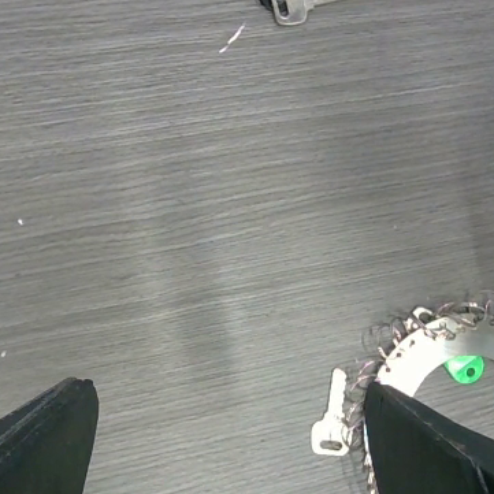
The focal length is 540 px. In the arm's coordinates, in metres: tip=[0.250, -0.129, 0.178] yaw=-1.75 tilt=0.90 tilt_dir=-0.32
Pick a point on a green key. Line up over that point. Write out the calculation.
Green key: at (467, 370)
Going straight down, the gripper lands at: (184, 360)
Offset right in the picture ≈ 0.177 m
Offset up in the picture ≈ -0.008 m
Picture right, in the arm's axes = (cos(yaw), sin(yaw)) = (cos(-1.75), sin(-1.75)) = (-0.178, -0.984)
Picture up, in the arm's axes = (-sin(yaw), cos(yaw)) = (0.984, -0.178)
Move = offset right × picture right + offset up × picture up = 0.177 × (-0.178, -0.984) + (-0.008) × (0.984, -0.178) = (-0.039, -0.173) m
Goal = tip + move = (0.250, -0.129) + (-0.039, -0.173) = (0.211, -0.302) m
Length of the move = √((-0.039)² + (-0.173)²) = 0.177 m
Lined up before moving (within 0.02 m)? 0.177 ≥ 0.02, so no
